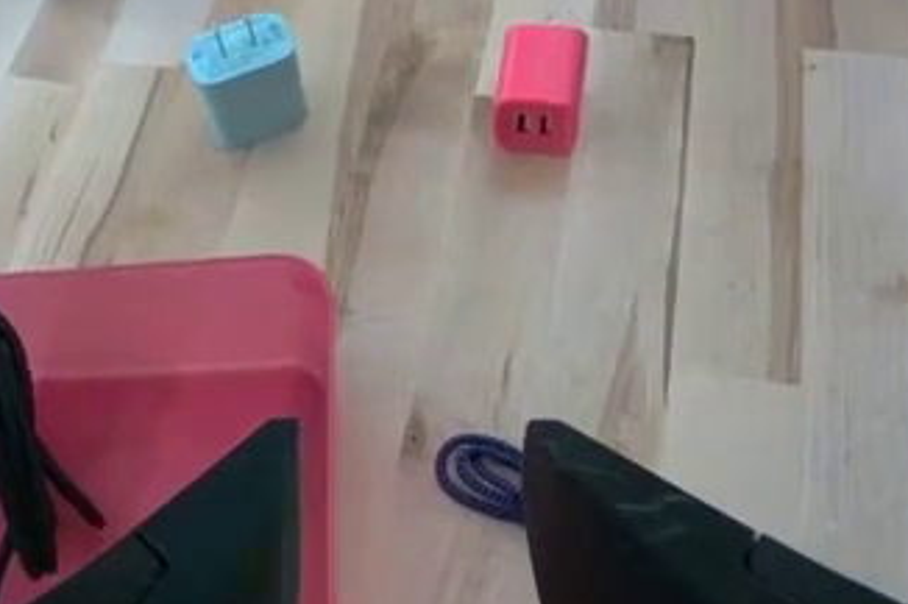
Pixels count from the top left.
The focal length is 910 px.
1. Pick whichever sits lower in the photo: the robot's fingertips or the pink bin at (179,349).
In the photo, the robot's fingertips appear lower than the pink bin at (179,349).
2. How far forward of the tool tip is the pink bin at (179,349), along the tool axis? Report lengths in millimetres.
The approach-axis offset between the TCP and the pink bin at (179,349) is 209mm.
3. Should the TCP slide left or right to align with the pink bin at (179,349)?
Measured against the claw, the pink bin at (179,349) lies left.
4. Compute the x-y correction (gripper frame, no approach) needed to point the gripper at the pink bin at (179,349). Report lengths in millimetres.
The alignment correction needed for the pink bin at (179,349) in the tool frame is 67mm to the left and 75mm down.
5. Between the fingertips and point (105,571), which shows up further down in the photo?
In the photo, point (105,571) appears further down.
